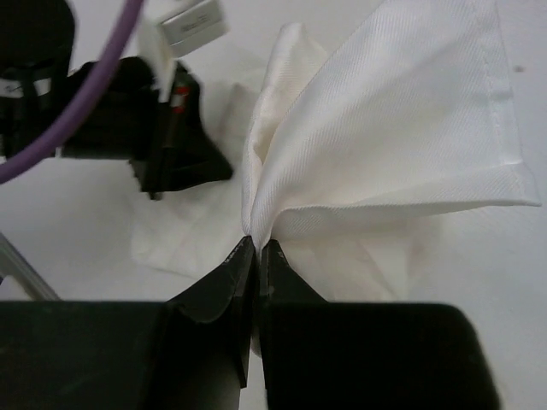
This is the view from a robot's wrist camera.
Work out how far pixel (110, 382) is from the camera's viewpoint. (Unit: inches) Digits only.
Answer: 1.2
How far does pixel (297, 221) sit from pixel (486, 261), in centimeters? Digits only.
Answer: 22.1
